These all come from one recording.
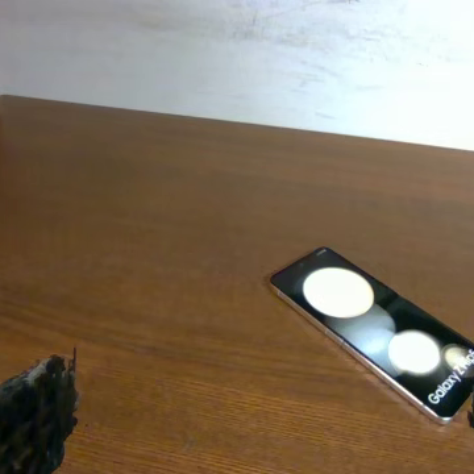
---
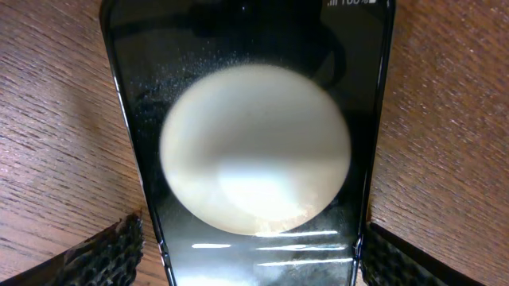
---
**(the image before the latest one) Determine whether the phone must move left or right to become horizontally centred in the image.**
left

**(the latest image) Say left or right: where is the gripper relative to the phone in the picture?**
right

